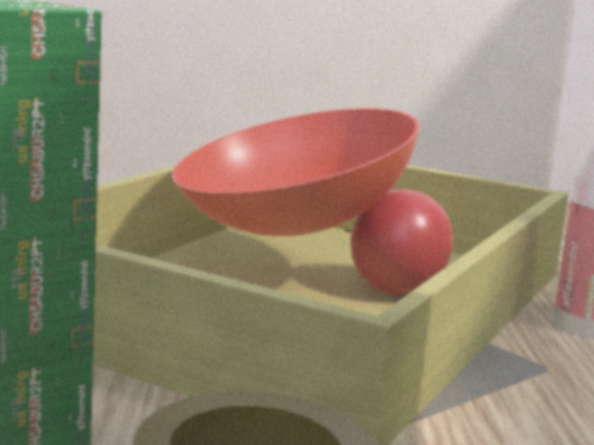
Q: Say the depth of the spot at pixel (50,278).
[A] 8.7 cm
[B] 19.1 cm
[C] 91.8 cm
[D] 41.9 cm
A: [D] 41.9 cm
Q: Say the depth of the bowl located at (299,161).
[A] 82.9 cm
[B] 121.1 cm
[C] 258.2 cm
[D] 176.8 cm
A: [A] 82.9 cm
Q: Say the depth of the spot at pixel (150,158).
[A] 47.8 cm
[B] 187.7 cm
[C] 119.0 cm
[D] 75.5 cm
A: [C] 119.0 cm
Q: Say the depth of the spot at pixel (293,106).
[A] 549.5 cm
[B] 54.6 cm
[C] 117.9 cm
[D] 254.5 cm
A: [C] 117.9 cm
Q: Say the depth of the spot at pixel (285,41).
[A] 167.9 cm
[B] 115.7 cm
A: [B] 115.7 cm
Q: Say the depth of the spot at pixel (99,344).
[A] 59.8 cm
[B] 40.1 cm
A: [A] 59.8 cm
